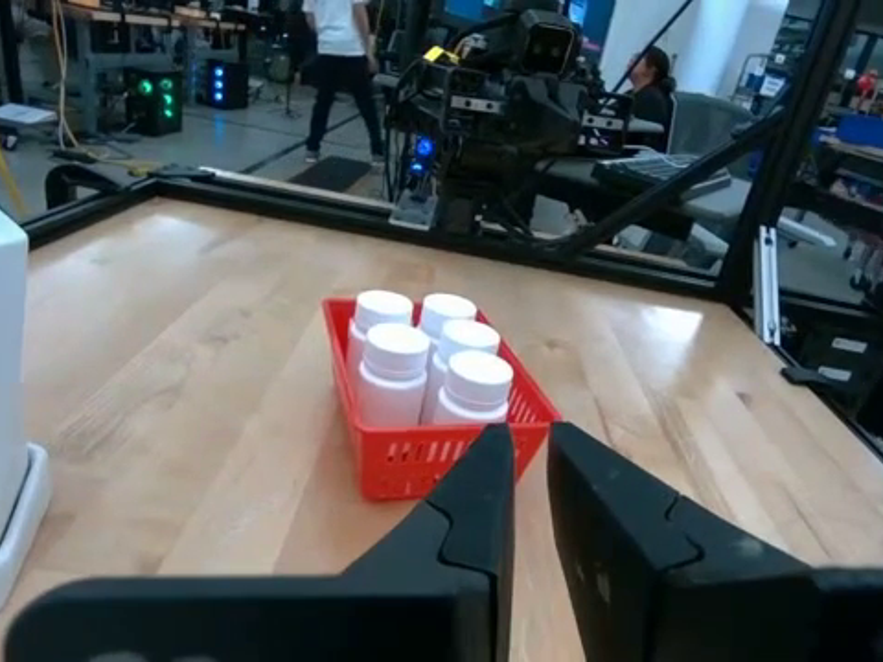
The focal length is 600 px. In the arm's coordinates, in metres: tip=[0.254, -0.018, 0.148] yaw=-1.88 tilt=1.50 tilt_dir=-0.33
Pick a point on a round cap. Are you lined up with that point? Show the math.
Round cap: pixel (479, 377)
Going straight down, the gripper lands: below the picture
Error right in the picture: about 0.013 m
Error up in the picture: about 0.189 m
Picture right, in the arm's axes = (cos(yaw), sin(yaw)) = (cos(-1.88), sin(-1.88)) = (-0.304, -0.953)
Picture up, in the arm's axes = (-sin(yaw), cos(yaw)) = (0.953, -0.304)
Move = error right * picture right + error up * picture up = 0.013 * (-0.304, -0.953) + 0.189 * (0.953, -0.304) = (0.176, -0.070) m
Target = tip + move = (0.254, -0.018) + (0.176, -0.070) = (0.430, -0.088) m
Length of the move = sqrt(0.176^2 + (-0.070)^2) = 0.189 m
Lined up (within 0.02 m)? 0.189 >= 0.02, so no
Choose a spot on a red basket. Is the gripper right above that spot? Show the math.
Red basket: pixel (405, 456)
Going straight down, the gripper lands: below the picture
Error right in the picture: about -0.018 m
Error up in the picture: about 0.158 m
Picture right, in the arm's axes = (cos(yaw), sin(yaw)) = (cos(-1.88), sin(-1.88)) = (-0.304, -0.953)
Picture up, in the arm's axes = (-sin(yaw), cos(yaw)) = (0.953, -0.304)
Move = error right * picture right + error up * picture up = -0.018 * (-0.304, -0.953) + 0.158 * (0.953, -0.304) = (0.156, -0.031) m
Target = tip + move = (0.254, -0.018) + (0.156, -0.031) = (0.410, -0.049) m
Length of the move = sqrt(0.156^2 + (-0.031)^2) = 0.159 m
Lined up (within 0.02 m)? 0.159 >= 0.02, so no
